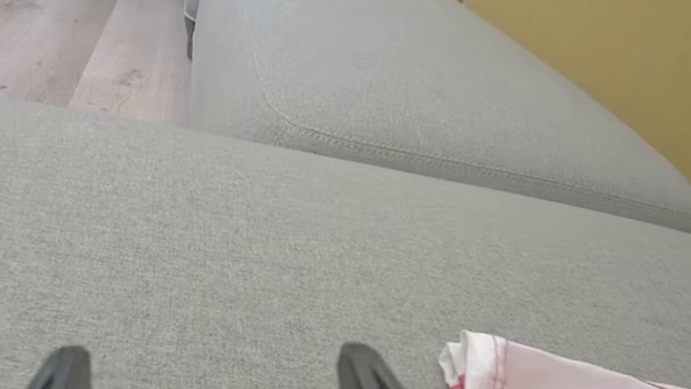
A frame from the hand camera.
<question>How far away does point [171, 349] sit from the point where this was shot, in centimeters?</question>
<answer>22.7 cm</answer>
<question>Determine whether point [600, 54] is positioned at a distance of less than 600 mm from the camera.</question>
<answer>no</answer>
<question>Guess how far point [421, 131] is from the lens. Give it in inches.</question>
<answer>26.9 in</answer>
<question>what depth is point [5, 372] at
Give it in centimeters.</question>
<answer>19.1 cm</answer>
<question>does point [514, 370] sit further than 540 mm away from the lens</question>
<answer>no</answer>
